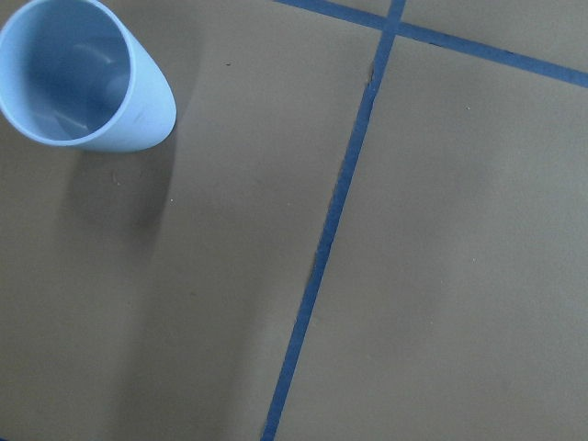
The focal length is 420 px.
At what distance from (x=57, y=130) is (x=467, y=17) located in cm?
29.2

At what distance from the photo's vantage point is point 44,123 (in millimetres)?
252

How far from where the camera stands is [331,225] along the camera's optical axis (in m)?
0.32

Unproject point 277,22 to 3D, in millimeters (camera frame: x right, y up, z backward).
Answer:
(-14, 147, -318)

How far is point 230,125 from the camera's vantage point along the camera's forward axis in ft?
1.05

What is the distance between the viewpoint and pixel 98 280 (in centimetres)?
32.8

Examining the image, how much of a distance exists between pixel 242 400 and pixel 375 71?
10.57 inches

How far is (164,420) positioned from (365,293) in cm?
18.4

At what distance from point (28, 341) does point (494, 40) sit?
0.42m

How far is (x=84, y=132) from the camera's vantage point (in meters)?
0.29

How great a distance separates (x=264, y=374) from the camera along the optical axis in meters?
0.33

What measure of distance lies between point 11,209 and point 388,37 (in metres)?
0.32

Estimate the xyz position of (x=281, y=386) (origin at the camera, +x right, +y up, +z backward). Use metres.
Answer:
(-0.010, -0.128, -0.325)

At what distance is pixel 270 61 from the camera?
319 mm

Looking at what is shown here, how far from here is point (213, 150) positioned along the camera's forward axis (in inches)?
12.69

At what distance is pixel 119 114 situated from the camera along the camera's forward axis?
22.2 centimetres

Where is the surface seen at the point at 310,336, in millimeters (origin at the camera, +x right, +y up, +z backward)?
(11, -89, -323)

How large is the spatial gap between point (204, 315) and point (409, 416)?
6.82 inches
